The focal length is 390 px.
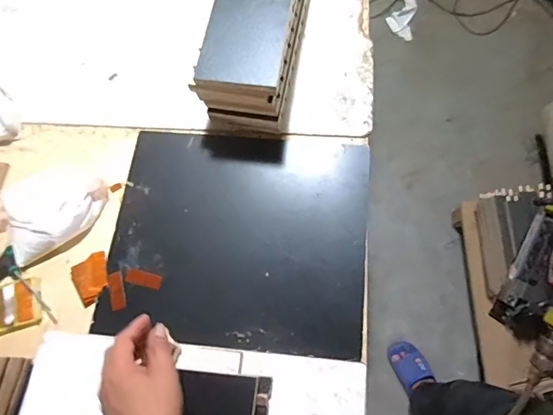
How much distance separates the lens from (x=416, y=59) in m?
1.605

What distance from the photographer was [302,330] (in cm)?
54.8

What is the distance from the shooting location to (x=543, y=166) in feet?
4.189

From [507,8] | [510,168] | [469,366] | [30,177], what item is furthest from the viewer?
[507,8]

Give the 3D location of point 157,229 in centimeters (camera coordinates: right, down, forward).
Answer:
(-17.8, 3.3, 60.7)

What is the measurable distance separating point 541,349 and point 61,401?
610mm

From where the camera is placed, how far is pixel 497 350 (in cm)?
113.4

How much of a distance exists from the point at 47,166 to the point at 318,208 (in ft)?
1.406

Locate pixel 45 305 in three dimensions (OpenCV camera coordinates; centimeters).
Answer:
(-32.3, 13.6, 58.5)

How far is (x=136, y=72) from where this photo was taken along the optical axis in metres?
0.682

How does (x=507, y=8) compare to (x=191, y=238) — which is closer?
(x=191, y=238)

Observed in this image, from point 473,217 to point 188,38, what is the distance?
1008 millimetres

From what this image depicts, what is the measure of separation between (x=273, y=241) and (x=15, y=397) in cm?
38.3

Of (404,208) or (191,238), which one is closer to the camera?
(191,238)

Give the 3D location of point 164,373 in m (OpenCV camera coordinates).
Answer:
(-0.106, 0.158, 0.391)

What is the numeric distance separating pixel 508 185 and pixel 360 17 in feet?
3.250

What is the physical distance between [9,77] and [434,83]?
1.366 metres

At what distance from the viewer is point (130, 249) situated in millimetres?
602

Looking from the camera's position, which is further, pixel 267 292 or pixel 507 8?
pixel 507 8

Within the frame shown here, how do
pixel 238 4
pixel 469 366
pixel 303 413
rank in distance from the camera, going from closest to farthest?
pixel 303 413
pixel 238 4
pixel 469 366

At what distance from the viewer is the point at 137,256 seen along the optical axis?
596 millimetres

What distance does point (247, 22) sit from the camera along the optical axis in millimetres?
547

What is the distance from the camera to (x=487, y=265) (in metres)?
1.126
